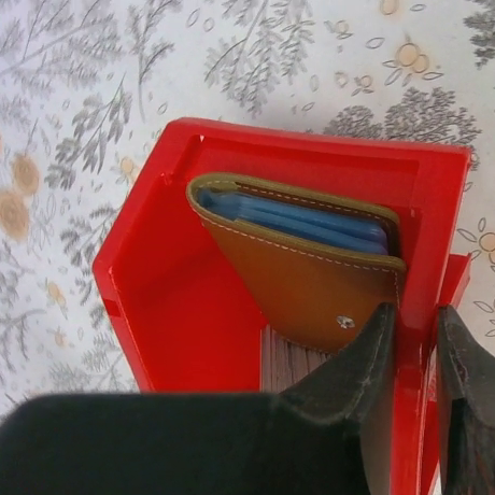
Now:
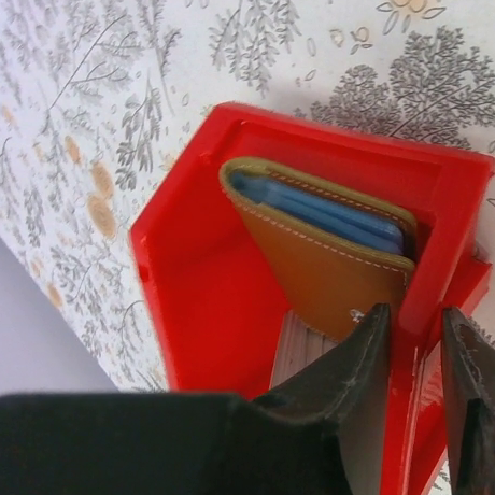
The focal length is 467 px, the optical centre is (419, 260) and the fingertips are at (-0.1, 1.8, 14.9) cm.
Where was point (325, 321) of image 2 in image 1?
[308, 332]
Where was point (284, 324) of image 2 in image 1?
[263, 341]
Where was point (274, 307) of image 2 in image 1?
[251, 324]
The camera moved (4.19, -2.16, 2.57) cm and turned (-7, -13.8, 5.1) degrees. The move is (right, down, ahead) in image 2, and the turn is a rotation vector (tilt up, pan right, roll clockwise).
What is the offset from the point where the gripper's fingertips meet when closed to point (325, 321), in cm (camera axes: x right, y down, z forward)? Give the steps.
In image 1: (308, 332)
Lens distortion: small
Corrected for the turn = (308, 332) rotated by (7, 13.8, -5.1) degrees = (427, 277)
Shift in x = 427 - 325 = 102 px
Pixels from centre = 427 - 419 = 8 px
Depth = (focal length · move right - pixels from centre · move ahead) / shift = (467 · 4.19 - 8 · 2.57) / 102 = (1956.73 - 20.56) / 102 = 1936.17 / 102 = 19.0 cm
Right of the camera = (x - centre x) · depth / focal length = (325 - 419) · 19.0 / 467 = -3.8 cm
Down from the camera = (y - centre y) · depth / focal length = (321 - 260) · 19.0 / 467 = 2.5 cm
Offset = (right, down, depth) - fingertips = (-3.8, 2.5, 19.0) - (-0.1, 1.8, 14.9) = (-3.7, 0.7, 4.1) cm
Would closing now pinch that exact spot? no
